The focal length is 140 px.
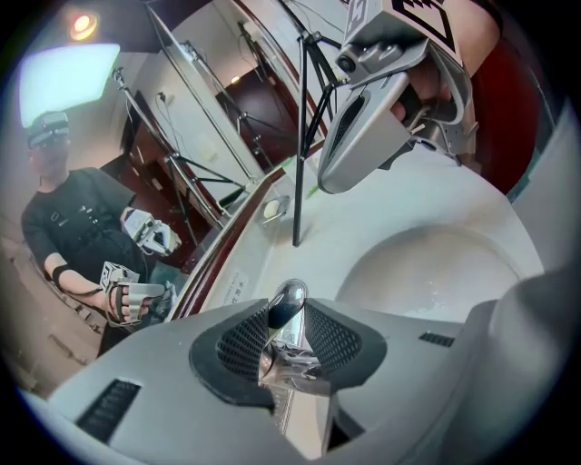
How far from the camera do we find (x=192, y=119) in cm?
56.3

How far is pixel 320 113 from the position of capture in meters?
0.238

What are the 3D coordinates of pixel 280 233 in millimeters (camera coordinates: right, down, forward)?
(-22, 9, 398)

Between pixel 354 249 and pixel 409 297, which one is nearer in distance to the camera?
pixel 409 297

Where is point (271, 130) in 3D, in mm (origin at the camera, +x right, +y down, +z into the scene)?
(-86, -518, 610)

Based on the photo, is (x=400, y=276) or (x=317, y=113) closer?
(x=400, y=276)

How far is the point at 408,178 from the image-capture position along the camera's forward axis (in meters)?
0.297

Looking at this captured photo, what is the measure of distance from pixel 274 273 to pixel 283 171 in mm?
350

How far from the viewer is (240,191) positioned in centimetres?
82.8

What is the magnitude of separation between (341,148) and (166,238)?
1.567 feet

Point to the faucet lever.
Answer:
(290, 298)

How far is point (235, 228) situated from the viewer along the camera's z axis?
0.917 ft

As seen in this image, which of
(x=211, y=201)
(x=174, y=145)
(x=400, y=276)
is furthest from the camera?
(x=211, y=201)

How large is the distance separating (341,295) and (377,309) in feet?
0.188

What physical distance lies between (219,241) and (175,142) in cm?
90.1

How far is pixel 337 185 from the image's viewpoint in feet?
0.327

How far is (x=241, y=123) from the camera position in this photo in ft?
1.856

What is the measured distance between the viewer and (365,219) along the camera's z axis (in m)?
0.282
